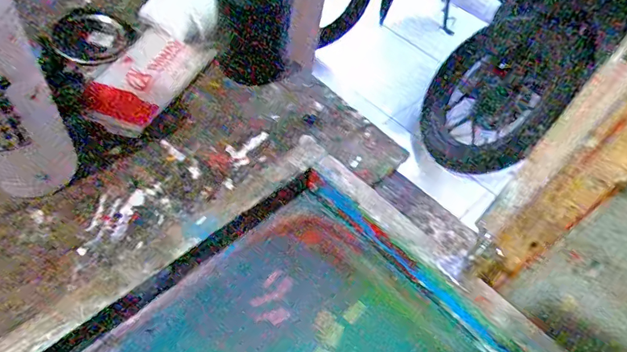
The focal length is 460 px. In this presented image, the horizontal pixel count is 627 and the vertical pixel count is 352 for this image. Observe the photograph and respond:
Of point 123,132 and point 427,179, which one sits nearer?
point 123,132

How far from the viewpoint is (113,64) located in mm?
587

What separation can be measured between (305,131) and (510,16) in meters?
1.02

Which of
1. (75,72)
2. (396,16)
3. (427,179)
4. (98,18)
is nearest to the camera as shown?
(75,72)

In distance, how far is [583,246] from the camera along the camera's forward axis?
49.7 cm

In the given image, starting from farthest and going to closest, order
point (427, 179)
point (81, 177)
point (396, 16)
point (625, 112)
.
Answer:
1. point (396, 16)
2. point (427, 179)
3. point (81, 177)
4. point (625, 112)

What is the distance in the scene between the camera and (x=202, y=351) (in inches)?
15.53

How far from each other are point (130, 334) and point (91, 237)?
0.373ft

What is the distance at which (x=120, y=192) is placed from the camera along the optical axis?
482 millimetres

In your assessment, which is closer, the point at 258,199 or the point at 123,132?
the point at 258,199

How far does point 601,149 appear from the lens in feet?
1.43

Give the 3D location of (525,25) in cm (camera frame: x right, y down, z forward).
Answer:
(57.3, -40.9, 131.9)

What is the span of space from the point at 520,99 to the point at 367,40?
62.4 cm

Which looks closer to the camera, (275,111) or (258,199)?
(258,199)

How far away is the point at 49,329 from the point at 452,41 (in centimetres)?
195.4

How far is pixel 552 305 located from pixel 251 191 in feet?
1.27

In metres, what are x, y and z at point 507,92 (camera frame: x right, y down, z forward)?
(0.543, -0.233, 1.351)

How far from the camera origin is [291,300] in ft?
1.44

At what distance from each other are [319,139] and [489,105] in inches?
37.76

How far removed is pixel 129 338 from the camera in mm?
390

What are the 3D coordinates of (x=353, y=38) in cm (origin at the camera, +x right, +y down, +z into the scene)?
(13.5, -49.2, 169.6)

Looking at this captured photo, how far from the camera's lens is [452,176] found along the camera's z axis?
1420 millimetres

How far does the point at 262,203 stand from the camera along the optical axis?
46.9cm
